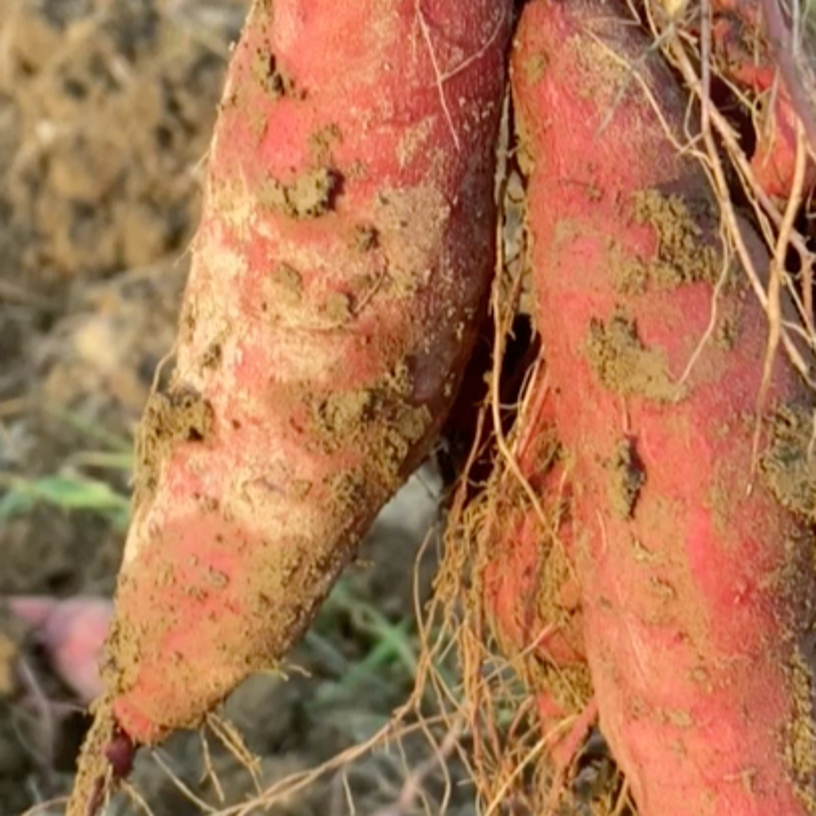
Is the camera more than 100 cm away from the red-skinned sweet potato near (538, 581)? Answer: no
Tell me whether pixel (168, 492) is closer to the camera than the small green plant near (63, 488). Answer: yes
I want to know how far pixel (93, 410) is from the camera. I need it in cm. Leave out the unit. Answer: 84.3
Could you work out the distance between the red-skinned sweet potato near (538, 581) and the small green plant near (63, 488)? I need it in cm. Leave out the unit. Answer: 27.2
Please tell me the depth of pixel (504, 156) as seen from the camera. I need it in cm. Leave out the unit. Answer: 52.4
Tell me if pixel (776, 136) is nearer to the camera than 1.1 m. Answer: yes
